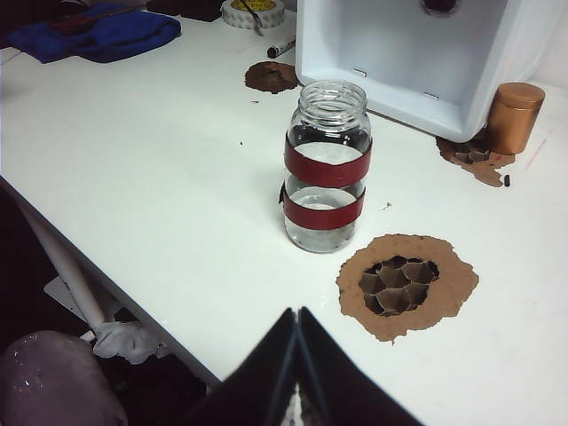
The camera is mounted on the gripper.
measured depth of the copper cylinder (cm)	42.7
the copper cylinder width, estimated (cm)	4.8
